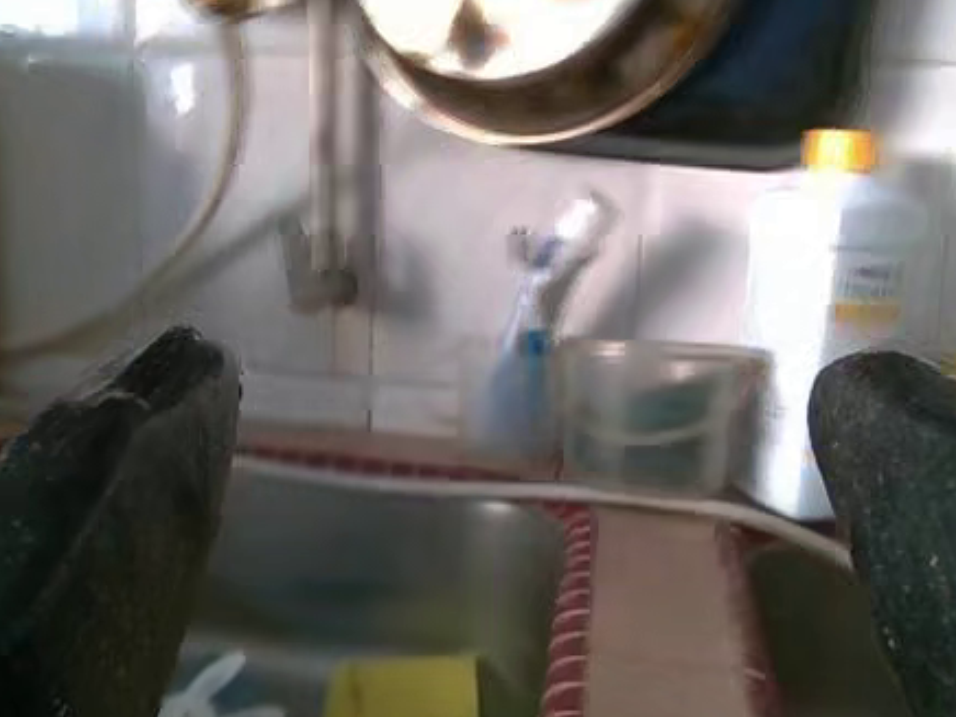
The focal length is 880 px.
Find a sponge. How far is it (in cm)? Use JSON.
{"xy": [393, 707], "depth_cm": 53.2}
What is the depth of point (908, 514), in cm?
8.0
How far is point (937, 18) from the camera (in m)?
0.54
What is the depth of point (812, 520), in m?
0.50
